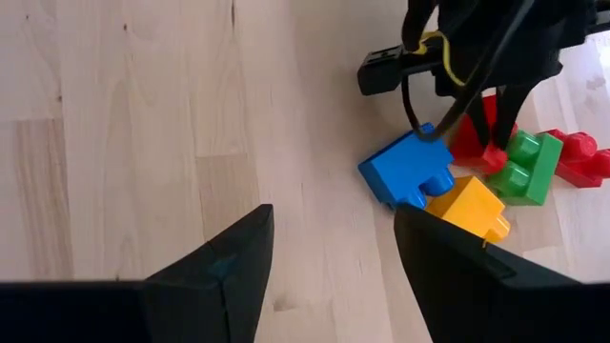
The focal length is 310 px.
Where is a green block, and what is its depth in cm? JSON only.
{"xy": [519, 182], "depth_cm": 26.2}
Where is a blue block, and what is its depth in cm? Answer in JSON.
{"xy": [405, 172], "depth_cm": 24.4}
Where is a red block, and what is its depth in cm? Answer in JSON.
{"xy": [583, 167], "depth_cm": 28.0}
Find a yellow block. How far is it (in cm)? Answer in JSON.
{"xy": [469, 206], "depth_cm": 25.0}
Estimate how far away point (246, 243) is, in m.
0.076
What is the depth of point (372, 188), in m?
0.266
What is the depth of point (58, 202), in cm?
22.7
